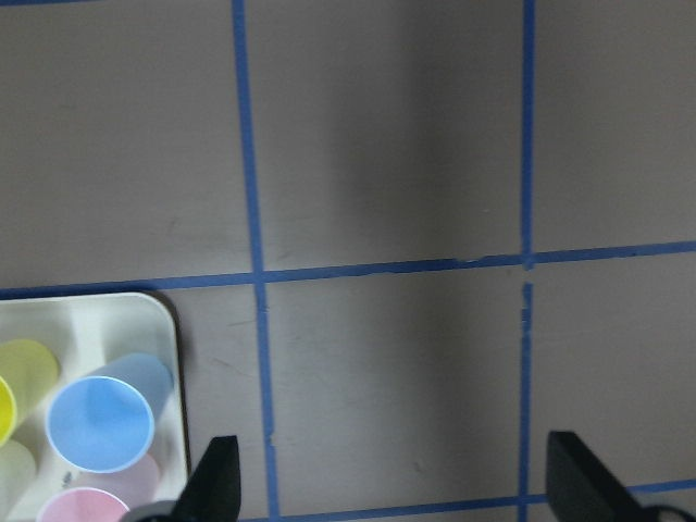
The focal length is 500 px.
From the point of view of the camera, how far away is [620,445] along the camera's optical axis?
500mm

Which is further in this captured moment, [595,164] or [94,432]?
[595,164]

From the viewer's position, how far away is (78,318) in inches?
17.97

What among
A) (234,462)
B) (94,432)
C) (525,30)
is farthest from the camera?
(525,30)

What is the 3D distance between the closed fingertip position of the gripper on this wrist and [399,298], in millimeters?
310

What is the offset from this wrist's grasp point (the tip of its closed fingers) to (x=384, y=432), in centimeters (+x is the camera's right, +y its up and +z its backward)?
(1.9, -10.9, -32.8)

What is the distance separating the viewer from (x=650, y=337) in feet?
1.585

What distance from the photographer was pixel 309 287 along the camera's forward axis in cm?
46.3

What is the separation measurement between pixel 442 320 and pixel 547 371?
0.381 feet

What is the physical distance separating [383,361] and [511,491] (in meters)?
0.189

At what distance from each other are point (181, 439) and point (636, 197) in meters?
0.480

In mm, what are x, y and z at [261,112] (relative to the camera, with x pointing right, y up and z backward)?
(-79, 128, -437)

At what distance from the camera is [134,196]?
444mm

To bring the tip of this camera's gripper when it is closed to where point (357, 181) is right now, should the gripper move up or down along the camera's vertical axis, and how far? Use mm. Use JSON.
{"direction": "up", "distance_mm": 129}

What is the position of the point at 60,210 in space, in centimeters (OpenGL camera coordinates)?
(-25.8, 4.4, -44.4)

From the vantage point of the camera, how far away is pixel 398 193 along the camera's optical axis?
0.452 m

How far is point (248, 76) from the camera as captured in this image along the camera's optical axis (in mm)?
431

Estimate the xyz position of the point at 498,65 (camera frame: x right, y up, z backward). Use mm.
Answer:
(127, 169, -437)

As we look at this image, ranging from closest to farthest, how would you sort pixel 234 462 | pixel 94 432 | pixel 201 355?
pixel 234 462 → pixel 94 432 → pixel 201 355

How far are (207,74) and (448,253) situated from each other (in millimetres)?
264

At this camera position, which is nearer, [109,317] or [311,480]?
[109,317]

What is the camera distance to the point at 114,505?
1.364 feet

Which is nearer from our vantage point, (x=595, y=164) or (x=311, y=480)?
(x=595, y=164)

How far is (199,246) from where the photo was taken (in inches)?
17.86

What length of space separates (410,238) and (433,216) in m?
0.028

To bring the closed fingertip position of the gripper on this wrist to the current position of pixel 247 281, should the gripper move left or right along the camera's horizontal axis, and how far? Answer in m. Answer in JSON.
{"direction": "left", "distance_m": 0.108}

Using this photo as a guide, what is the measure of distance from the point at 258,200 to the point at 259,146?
0.047 metres
